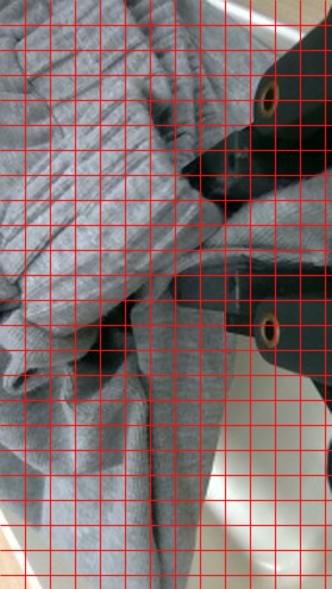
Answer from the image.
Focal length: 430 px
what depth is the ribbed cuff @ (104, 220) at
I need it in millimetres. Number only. 88
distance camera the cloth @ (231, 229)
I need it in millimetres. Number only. 90
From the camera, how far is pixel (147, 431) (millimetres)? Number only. 105
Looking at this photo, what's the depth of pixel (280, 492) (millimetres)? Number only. 199
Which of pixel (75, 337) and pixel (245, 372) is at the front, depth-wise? pixel (75, 337)
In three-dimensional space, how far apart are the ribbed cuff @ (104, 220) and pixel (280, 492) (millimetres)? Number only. 168
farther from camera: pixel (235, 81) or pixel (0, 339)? pixel (235, 81)
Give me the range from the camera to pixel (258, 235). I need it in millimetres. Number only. 87
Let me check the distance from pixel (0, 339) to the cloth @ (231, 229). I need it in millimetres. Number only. 57
